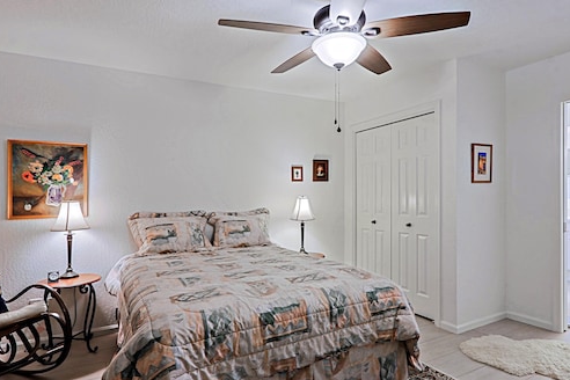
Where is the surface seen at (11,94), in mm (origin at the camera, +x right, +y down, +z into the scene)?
(-2326, -809, 3318)

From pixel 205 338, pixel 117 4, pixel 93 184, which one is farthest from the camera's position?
pixel 93 184

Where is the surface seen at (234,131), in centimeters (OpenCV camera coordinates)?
(-56, -66, 424)

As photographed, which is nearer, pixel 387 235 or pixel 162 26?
pixel 162 26

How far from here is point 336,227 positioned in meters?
4.87

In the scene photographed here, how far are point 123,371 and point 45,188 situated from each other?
243 centimetres

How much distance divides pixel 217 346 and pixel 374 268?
120 inches

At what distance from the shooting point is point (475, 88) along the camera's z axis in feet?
11.3

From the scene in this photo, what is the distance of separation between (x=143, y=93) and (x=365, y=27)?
2533 mm

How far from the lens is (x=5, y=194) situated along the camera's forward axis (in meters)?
3.28

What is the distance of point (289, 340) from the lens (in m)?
1.86

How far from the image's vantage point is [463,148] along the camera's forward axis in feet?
11.1

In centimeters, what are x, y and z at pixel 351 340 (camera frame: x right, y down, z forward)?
(38, 84, 204)

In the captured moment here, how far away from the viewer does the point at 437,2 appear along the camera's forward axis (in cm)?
233

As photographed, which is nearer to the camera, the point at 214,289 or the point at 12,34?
the point at 214,289

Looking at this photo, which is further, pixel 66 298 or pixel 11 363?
pixel 66 298

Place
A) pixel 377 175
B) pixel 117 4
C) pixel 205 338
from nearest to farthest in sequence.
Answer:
pixel 205 338 → pixel 117 4 → pixel 377 175

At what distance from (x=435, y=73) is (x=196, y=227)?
2723mm

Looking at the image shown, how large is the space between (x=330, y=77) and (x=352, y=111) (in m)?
1.00

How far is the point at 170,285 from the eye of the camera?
7.18 feet

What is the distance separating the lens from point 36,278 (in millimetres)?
3372

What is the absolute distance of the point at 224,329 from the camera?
1727 mm

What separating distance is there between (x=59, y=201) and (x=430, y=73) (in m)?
3.66
